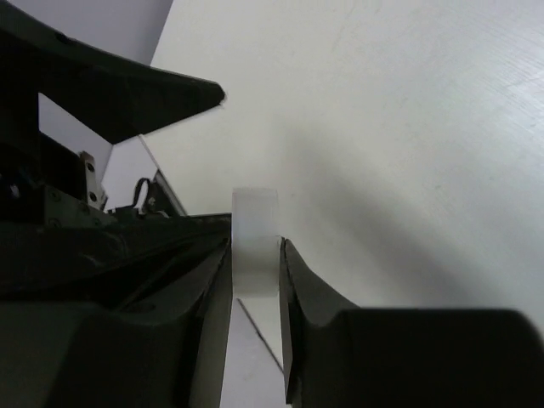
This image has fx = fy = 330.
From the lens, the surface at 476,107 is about 31.1 cm away.
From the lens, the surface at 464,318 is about 3.4 cm away.
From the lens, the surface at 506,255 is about 30.3 cm away.
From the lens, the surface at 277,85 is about 46.7 cm away.
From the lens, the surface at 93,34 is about 62.0 cm away.
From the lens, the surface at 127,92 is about 16.9 cm away.
